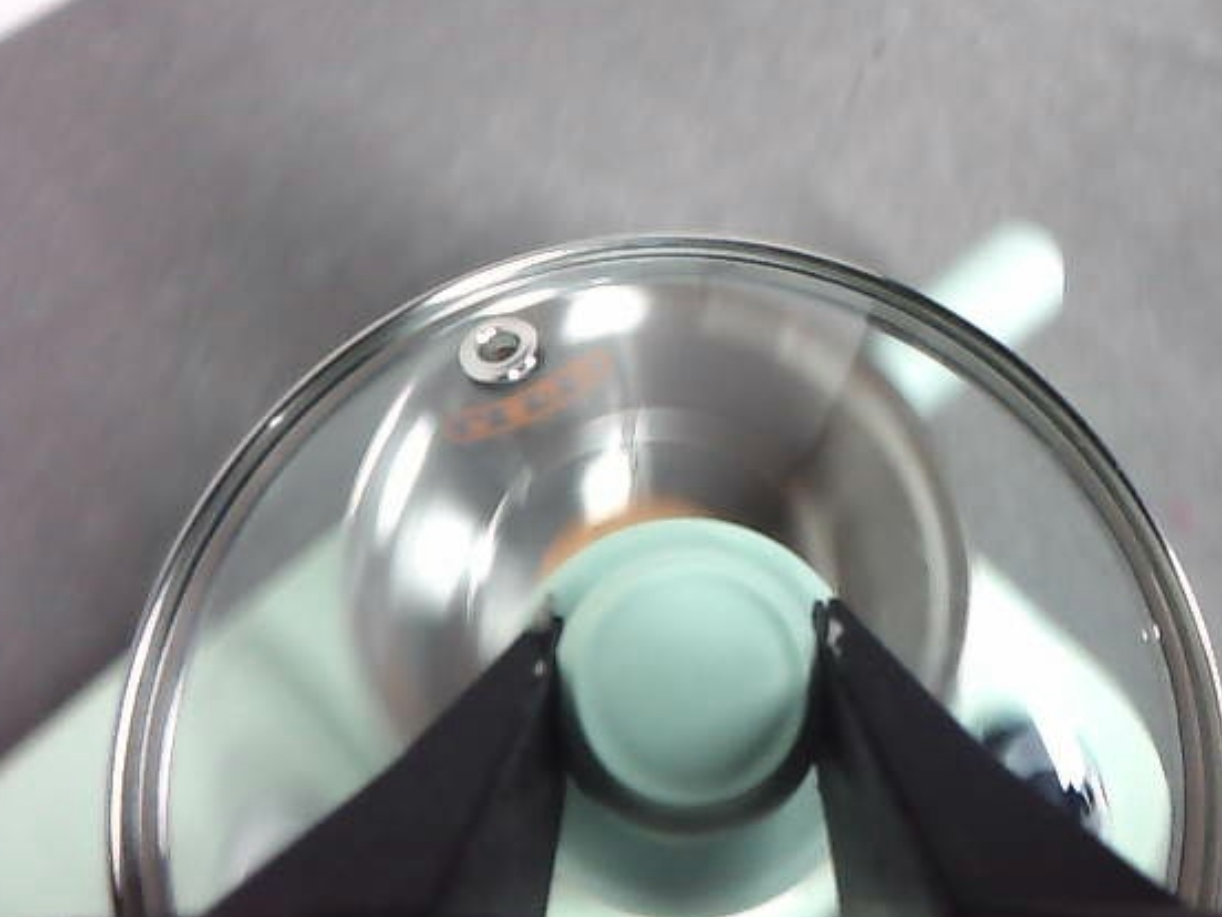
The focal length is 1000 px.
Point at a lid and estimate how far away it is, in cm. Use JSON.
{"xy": [656, 441], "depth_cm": 19.1}
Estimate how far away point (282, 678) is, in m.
0.165
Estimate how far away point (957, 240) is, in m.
0.467
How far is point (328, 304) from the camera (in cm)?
42.8
